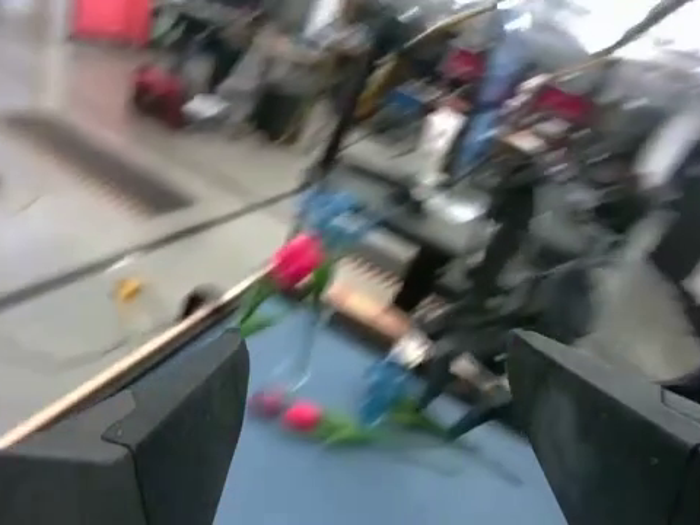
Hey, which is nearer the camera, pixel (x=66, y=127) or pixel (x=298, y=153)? pixel (x=66, y=127)
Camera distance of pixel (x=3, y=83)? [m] 3.37 meters
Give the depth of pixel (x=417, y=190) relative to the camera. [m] 1.26 meters
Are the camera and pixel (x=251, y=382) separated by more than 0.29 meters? yes
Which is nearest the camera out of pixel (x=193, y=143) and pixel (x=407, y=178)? pixel (x=407, y=178)
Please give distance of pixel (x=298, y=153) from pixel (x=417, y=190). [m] 3.46 meters
